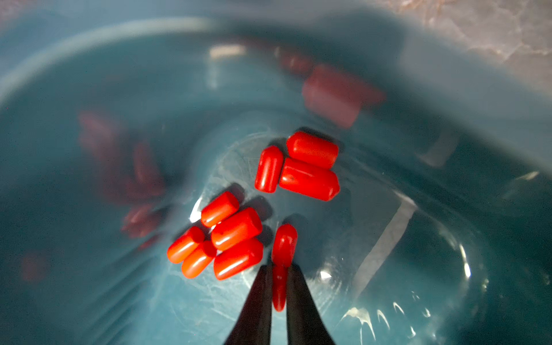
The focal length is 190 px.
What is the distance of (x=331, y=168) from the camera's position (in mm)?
84

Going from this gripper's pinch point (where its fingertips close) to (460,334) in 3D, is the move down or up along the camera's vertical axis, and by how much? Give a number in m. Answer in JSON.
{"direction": "down", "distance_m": 0.023}

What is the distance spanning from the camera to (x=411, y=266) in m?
0.09

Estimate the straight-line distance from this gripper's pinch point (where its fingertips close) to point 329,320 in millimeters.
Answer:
36

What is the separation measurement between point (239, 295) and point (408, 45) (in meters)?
0.13

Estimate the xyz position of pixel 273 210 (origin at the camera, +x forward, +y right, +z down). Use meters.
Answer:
(0.090, -0.001, 0.018)

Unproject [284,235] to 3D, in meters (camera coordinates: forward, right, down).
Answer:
(0.088, 0.004, 0.028)

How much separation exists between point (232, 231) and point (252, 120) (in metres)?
0.05

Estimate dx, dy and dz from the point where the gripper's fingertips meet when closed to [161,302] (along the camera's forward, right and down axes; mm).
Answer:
(12, -65, 18)

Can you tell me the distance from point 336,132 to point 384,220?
0.04m

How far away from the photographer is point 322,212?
0.288ft

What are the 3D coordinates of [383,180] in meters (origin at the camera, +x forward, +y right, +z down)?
(0.083, 0.046, 0.005)

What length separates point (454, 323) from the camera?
9.2cm

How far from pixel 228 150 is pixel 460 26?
0.327 ft

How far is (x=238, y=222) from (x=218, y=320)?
0.06 meters

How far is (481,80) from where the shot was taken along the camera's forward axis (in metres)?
0.07

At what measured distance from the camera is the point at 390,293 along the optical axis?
0.09m

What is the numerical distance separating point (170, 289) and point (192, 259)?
3.2 centimetres

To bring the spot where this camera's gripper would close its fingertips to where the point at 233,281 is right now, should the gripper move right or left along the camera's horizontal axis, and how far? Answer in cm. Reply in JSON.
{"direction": "left", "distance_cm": 2.3}

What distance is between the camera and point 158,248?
0.10m

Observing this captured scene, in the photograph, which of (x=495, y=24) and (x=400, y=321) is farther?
(x=400, y=321)

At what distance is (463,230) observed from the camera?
0.08 meters

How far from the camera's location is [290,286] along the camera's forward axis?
8.3 centimetres

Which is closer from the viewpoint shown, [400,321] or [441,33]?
[441,33]
